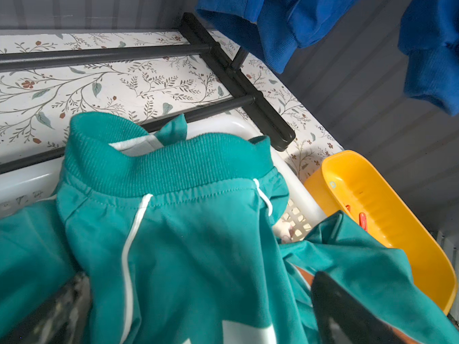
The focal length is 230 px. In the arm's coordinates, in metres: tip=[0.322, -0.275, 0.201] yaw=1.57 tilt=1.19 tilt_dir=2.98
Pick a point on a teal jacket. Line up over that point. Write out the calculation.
Teal jacket: at (190, 232)
Spot straight below the gripper: (129, 325)
Offset right in the image: about 0.005 m
Offset up in the image: about 0.031 m
Image right, in the arm's axes = (cos(yaw), sin(yaw)) = (cos(1.57), sin(1.57)) = (0.001, 1.000)
Image up, in the arm's axes = (-sin(yaw), cos(yaw)) = (-1.000, 0.001)
Move = offset right * image right + offset up * image up = 0.005 * (0.001, 1.000) + 0.031 * (-1.000, 0.001) = (-0.031, 0.005) m
Target = tip + move = (0.322, -0.275) + (-0.031, 0.005) = (0.291, -0.270) m
Distance to move = sqrt((-0.031)^2 + 0.005^2) = 0.031 m
Already lined up (within 0.02 m)? 0.031 >= 0.02, so no
